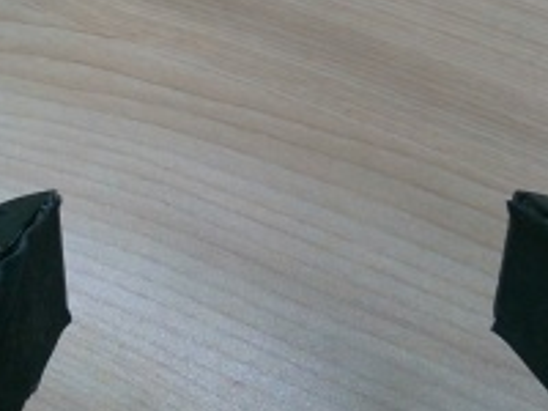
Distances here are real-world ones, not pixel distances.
Prompt: Tell me the distance between the point at 420,108 and the point at 412,283.
Response: 5.8 centimeters

Prompt: Please give distance of the point at 121,321 from the point at 360,313.
Response: 6.0 centimeters

Prompt: How far away from the viewer does the point at 420,398 sit?
Response: 14.4 centimeters

Prompt: Between the point at 420,363 and the point at 420,108, which is at greater depth?
Response: The point at 420,108

